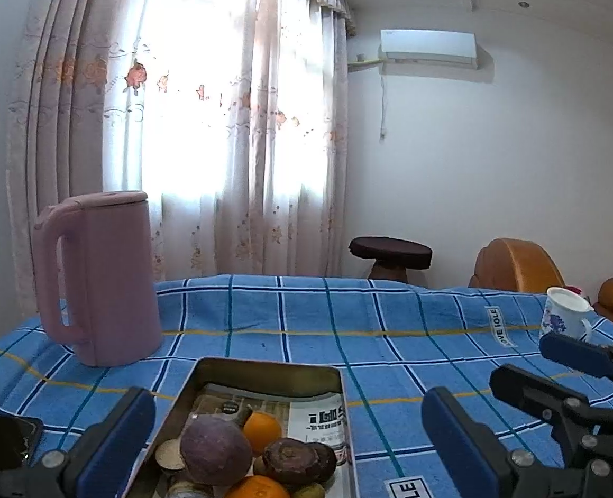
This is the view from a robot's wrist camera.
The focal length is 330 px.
**Estimate how far from the lens the tin @ (264, 369) is.**
~31 centimeters

**Estimate how far from the lens point (517, 207) is.**
~221 centimeters

**Estimate how far from the lens point (532, 114) is.**
~202 centimeters

**Estimate how far from the lens point (497, 411) is.**
~30 centimeters

